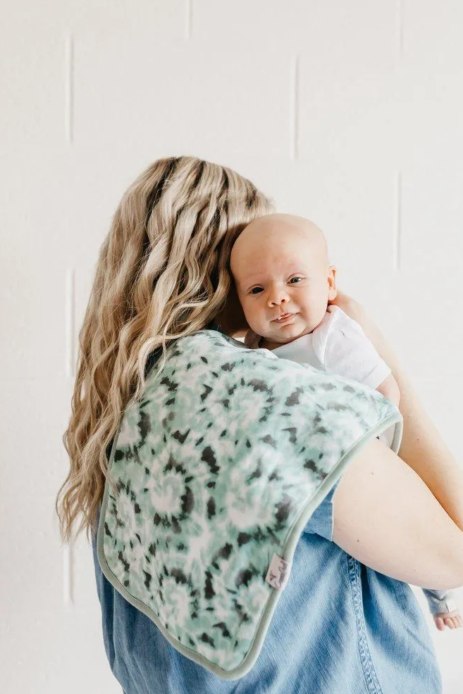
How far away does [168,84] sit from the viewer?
1.38 meters

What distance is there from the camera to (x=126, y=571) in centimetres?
83

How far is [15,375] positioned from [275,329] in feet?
2.17

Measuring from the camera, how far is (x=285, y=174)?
1432mm

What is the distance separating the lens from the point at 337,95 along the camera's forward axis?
1446mm

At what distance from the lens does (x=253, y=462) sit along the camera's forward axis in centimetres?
67

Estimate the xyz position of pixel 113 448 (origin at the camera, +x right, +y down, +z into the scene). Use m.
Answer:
(-0.15, 0.13, 0.83)

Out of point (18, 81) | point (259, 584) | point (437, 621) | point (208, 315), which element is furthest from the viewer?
point (18, 81)

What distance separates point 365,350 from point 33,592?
926mm

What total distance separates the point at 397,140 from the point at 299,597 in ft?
3.52

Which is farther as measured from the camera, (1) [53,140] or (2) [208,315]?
(1) [53,140]

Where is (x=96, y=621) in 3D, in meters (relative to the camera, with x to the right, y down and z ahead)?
(-0.29, 0.59, 1.42)

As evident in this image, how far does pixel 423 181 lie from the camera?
1487 millimetres

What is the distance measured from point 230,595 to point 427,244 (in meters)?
1.04

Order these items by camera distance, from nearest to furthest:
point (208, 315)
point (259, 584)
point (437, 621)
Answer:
point (259, 584)
point (208, 315)
point (437, 621)

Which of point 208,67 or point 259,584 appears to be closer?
point 259,584

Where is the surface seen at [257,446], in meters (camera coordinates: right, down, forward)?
(0.03, 0.10, 0.68)

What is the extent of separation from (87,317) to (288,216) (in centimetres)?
33

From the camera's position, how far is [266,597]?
2.18 feet

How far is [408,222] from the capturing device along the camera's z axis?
1483 mm

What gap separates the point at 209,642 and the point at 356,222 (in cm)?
100

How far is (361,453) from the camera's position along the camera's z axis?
0.68 m

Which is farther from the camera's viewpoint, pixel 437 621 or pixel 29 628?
pixel 29 628
